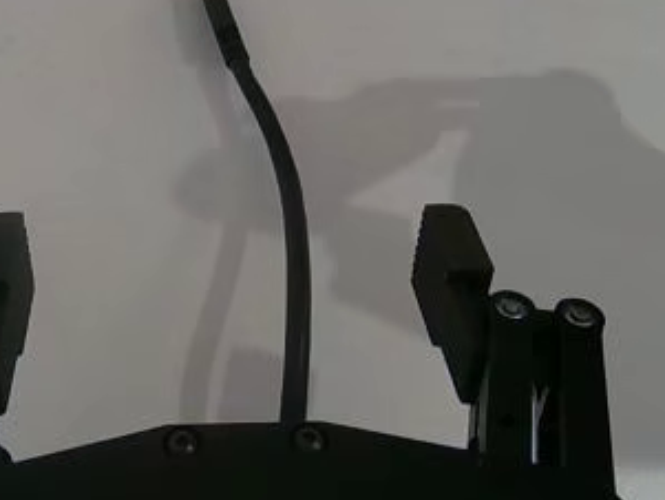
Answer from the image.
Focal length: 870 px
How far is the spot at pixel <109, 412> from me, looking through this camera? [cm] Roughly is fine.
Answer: ~22 cm
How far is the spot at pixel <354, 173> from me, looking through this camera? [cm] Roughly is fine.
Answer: ~26 cm
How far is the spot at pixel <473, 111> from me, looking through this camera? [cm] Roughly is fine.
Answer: ~27 cm
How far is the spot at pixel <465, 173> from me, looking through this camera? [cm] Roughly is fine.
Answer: ~26 cm
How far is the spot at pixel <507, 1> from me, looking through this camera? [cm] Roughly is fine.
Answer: ~30 cm
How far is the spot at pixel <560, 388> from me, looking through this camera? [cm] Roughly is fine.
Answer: ~15 cm
